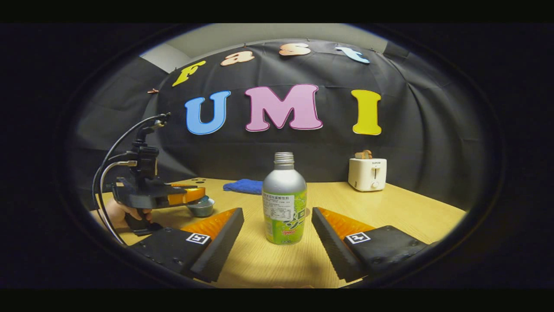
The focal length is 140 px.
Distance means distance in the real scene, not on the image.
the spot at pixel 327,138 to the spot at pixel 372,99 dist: 40 cm.
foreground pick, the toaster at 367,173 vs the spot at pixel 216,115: The toaster at 367,173.
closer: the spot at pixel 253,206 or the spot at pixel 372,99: The spot at pixel 253,206.
